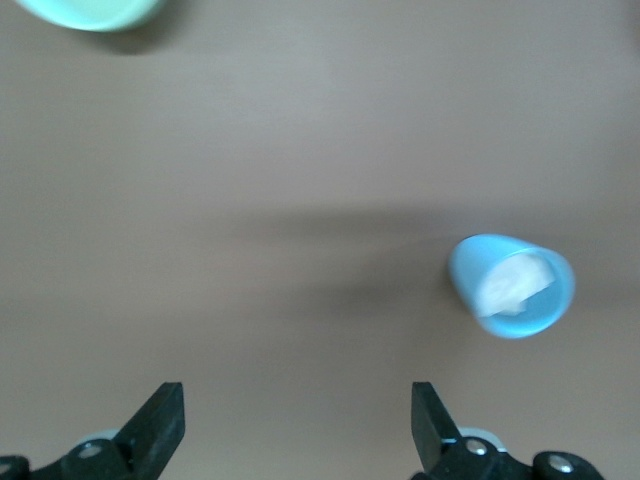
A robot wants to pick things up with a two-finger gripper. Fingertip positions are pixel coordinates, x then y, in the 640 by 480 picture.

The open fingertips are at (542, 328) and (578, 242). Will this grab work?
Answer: No

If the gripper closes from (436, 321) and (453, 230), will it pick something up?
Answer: No

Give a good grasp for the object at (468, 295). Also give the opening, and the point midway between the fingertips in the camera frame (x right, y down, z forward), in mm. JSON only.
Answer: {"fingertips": [[472, 318], [521, 233]], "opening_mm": 90, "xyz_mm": [160, 30, 357]}

